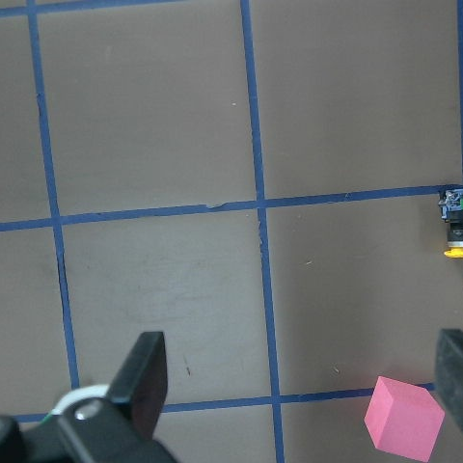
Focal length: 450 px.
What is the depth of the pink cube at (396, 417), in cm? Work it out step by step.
True span ≈ 7.9 cm
Endpoints: (369, 408), (438, 431)
Span in pixels = √((438 − 369)² + (431 − 408)²) = 73 px
Distance from the camera = focal length × true span / span in pixels = 450 × 7.9 / 73 = 48.7 cm
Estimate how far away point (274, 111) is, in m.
0.510
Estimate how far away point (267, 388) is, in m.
0.544
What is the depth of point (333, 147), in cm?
51.4
